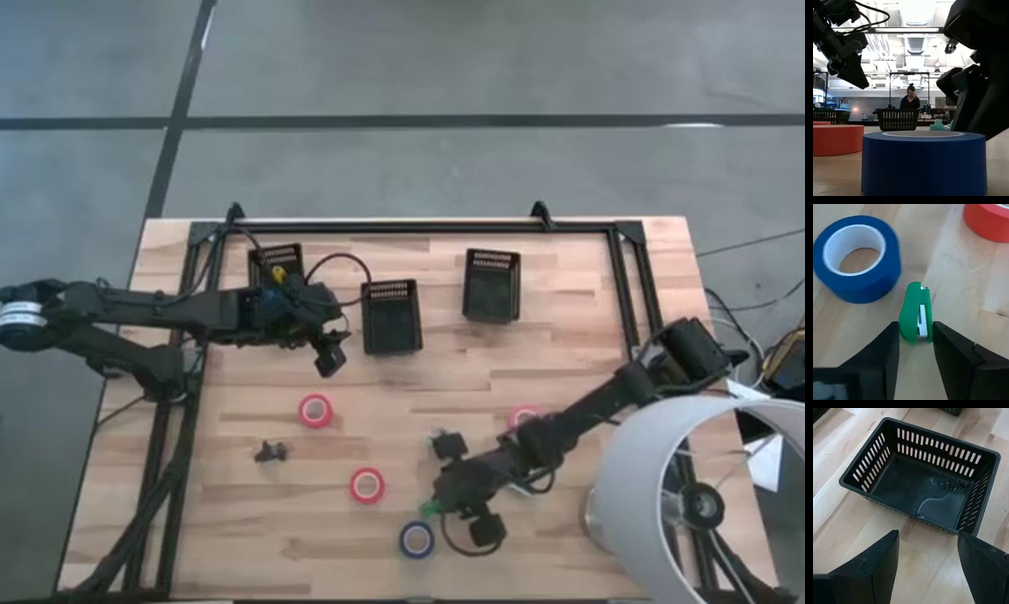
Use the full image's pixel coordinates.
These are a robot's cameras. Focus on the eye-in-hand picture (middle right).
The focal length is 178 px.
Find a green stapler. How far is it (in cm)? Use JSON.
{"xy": [915, 312], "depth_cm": 10.8}
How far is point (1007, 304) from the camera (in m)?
0.123
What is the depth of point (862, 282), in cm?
10.8
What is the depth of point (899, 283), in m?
0.132
